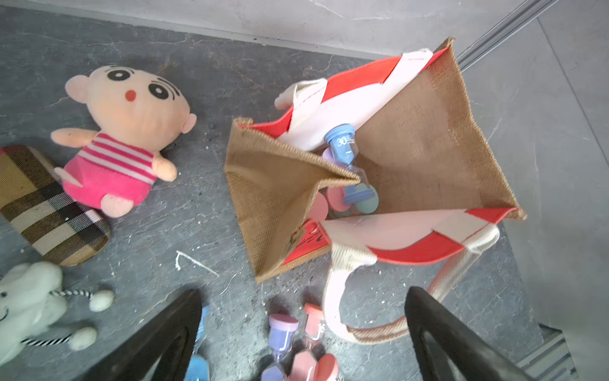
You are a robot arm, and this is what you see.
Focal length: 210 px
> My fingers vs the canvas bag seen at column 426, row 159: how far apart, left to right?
right by 158 millimetres
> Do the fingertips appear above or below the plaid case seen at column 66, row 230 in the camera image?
below
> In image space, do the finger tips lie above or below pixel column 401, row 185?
below
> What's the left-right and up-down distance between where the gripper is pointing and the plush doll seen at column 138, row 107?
left by 203 millimetres and up by 47 millimetres
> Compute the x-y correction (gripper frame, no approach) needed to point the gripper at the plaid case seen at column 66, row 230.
left by 280 millimetres and down by 73 millimetres
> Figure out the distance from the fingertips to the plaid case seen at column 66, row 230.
approximately 320 millimetres
